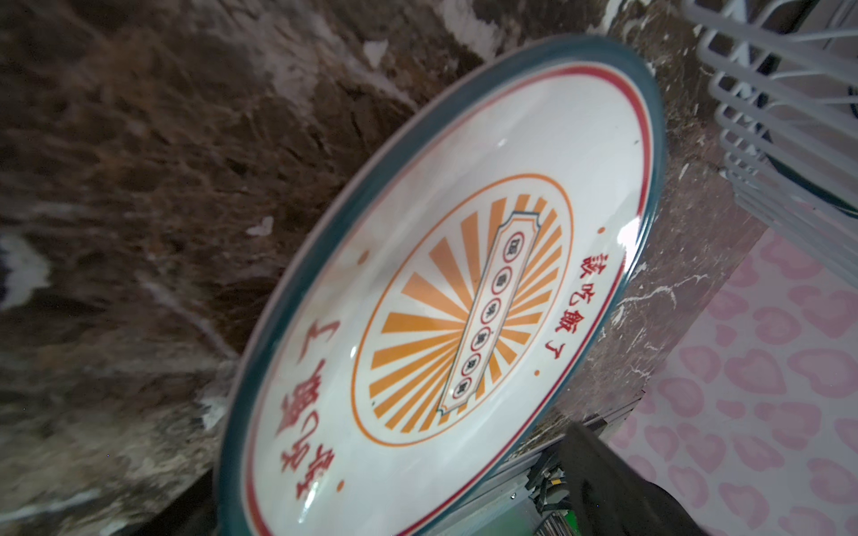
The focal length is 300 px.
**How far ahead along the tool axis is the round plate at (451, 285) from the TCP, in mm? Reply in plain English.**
The approach-axis offset between the TCP and the round plate at (451, 285) is 35 millimeters.

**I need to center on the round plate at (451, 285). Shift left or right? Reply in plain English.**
Aligning the TCP with the round plate at (451, 285) requires a shift to the right.

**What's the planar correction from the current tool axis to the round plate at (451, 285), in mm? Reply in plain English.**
To line the gripper up with the round plate at (451, 285) in its own frame, it should move 12 millimeters right and 31 millimeters up.

